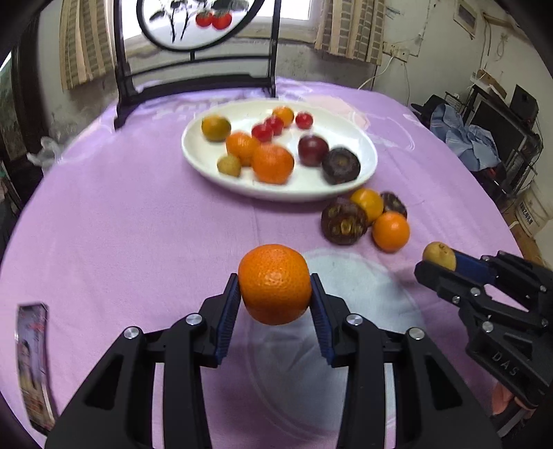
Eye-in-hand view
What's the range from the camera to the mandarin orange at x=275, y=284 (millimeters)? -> 98 mm
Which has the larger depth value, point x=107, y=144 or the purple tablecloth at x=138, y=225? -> Point x=107, y=144
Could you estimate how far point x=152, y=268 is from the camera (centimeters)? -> 16.1 cm
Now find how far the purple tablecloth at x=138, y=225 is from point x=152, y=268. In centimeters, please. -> 5.6 cm
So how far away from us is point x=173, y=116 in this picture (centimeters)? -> 33.3 cm
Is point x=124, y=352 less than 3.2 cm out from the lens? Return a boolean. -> False
